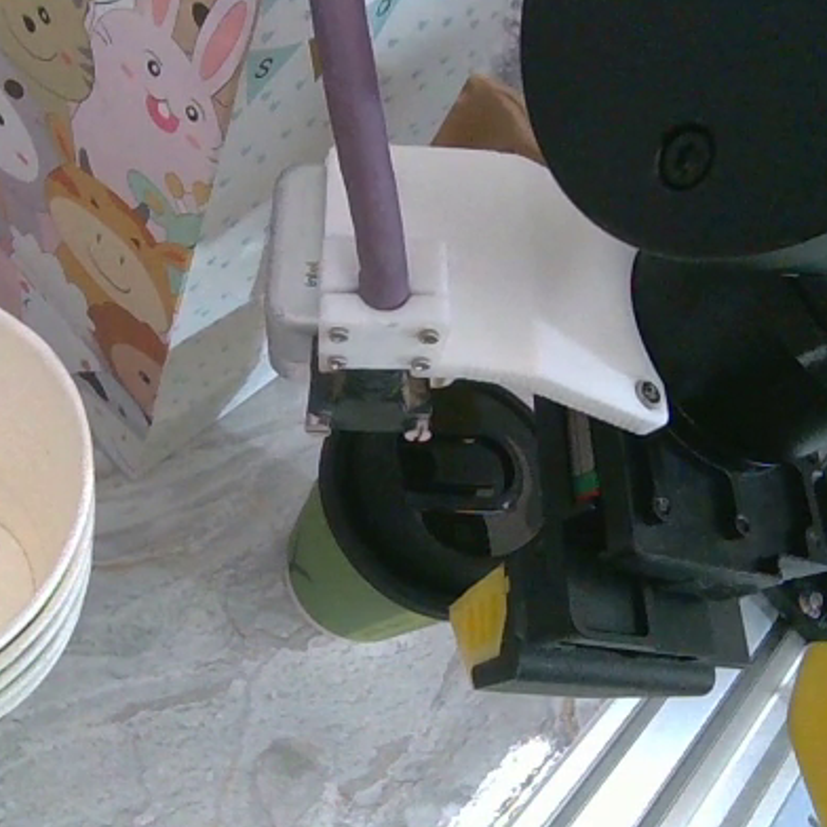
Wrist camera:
In the wrist view, how should the gripper be shifted to sit in line with the cartoon-animal gift bag at x=72, y=60? A rough figure will do. Use a full sentence.
=> Lining up the fingers on the cartoon-animal gift bag at x=72, y=60 means moving them 8 cm to the left and 6 cm up.
how much further does the gripper need to advance to be level with the cartoon-animal gift bag at x=72, y=60
A rough figure will do. Use a full sentence.
=> The remaining forward travel before the fingers are even with the cartoon-animal gift bag at x=72, y=60 is 15 cm.
